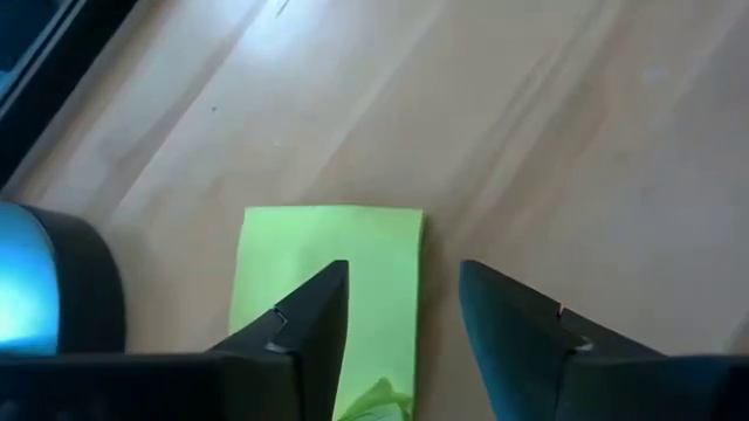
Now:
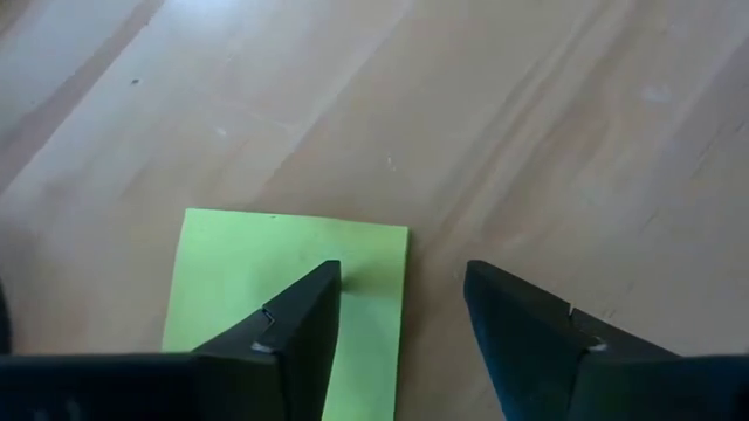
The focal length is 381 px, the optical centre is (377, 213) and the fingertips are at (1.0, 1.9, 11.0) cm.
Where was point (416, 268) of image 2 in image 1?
[437, 244]
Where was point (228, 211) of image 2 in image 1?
[280, 206]
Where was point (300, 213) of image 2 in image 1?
[338, 203]
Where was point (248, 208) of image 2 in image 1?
[298, 202]
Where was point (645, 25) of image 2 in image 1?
[636, 17]
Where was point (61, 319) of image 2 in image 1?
[160, 306]
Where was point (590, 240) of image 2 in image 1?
[590, 215]
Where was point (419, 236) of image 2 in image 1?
[438, 217]
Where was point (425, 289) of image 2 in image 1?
[446, 263]
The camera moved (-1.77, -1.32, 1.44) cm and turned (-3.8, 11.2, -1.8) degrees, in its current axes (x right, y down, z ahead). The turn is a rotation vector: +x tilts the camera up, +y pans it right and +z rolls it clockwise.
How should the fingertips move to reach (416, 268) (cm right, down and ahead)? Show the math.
In image 1: (437, 244)
Lens distortion: small
Corrected for the turn = (437, 244) rotated by (3.8, -11.2, 1.8) degrees = (361, 219)
Disparity in x = 361 − 416 = -55 px
Pixels from centre = 361 − 377 = -16 px
Depth = (focal length × move right − pixels from centre × move ahead) ÷ disparity = (381 × (-1.77) − (-16) × 1.44) ÷ (-55) = (-674.37 − (-23.04)) ÷ (-55) = -651.33 ÷ (-55) = 11.8 cm
Right of the camera = (x − centre x) × depth ÷ focal length = (416 − 377) × 11.8 ÷ 381 = 1.2 cm
Down from the camera = (y − centre y) × depth ÷ focal length = (268 − 213) × 11.8 ÷ 381 = 1.7 cm
From the fingertips = (right, down, depth) − fingertips = (1.2, 1.7, 11.8) − (1.0, 1.9, 11.0) = (0.2, -0.2, 0.8) cm
Is that point where the fingertips would close? maybe
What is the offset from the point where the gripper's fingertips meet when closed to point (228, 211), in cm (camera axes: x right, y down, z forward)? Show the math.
In image 1: (280, 206)
Lens distortion: small
Corrected for the turn = (280, 206) rotated by (3.8, -11.2, 1.8) degrees = (196, 175)
Disparity in y = 175 − 211 = -36 px
Pixels from centre = 175 − 213 = -38 px
Depth = (focal length × move down − pixels from centre × move ahead) ÷ disparity = (381 × (-1.32) − (-38) × 1.44) ÷ (-36) = (-502.92 − (-54.72)) ÷ (-36) = -448.2 ÷ (-36) = 12.4 cm
Right of the camera = (x − centre x) × depth ÷ focal length = (228 − 377) × 12.4 ÷ 381 = -4.8 cm
Down from the camera = (y − centre y) × depth ÷ focal length = (211 − 213) × 12.4 ÷ 381 = -0.1 cm
From the fingertips = (right, down, depth) − fingertips = (-4.8, -0.1, 12.4) − (1.0, 1.9, 11.0) = (-5.8, -2.0, 1.4) cm
Is that point where the fingertips would close? no
